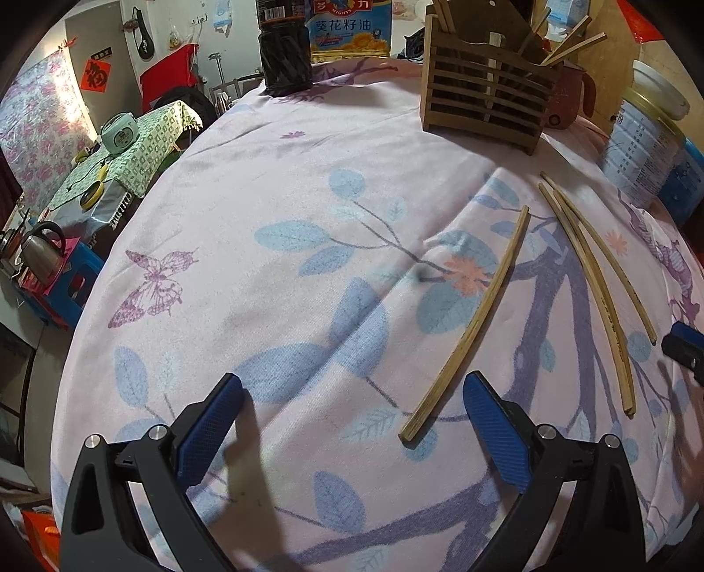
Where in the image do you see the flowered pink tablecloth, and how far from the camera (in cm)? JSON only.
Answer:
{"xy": [273, 185], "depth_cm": 18.8}

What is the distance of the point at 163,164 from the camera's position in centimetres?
119.1

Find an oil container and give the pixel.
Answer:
[349,26]

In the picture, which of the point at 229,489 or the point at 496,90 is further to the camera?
the point at 496,90

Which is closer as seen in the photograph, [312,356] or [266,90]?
[312,356]

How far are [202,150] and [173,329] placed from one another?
0.21 metres

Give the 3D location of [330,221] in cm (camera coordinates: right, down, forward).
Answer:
(-1.5, -4.9, 16.6)

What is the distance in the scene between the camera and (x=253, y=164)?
206 millimetres

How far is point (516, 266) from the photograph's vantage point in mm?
149

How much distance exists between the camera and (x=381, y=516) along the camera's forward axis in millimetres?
83

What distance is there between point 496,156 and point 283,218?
0.22 meters

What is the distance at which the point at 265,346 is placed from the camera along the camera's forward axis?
12.3 centimetres

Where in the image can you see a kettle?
[39,251]

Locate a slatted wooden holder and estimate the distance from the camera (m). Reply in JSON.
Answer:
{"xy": [484, 97], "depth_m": 0.196}

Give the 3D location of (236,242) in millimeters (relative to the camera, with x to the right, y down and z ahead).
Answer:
(-74, -36, 158)

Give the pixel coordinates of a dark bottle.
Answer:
(284, 53)

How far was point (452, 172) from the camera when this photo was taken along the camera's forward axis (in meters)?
0.20

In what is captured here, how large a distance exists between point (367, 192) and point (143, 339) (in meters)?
0.17

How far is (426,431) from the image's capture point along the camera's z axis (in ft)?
0.34

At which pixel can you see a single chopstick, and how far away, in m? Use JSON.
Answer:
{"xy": [475, 317], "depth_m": 0.129}

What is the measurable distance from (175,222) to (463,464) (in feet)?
0.78

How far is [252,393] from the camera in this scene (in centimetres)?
11.1

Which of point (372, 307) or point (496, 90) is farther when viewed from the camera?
point (496, 90)
